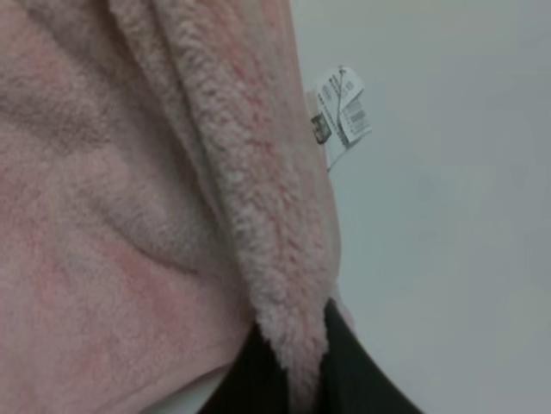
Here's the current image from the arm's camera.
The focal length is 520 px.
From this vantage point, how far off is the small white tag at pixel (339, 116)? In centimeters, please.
about 19.7 centimeters
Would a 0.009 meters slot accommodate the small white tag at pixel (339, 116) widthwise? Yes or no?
no
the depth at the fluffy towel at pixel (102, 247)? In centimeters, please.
about 17.7 centimeters
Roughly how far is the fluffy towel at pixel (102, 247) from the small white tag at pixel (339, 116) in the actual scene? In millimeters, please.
about 97 millimeters
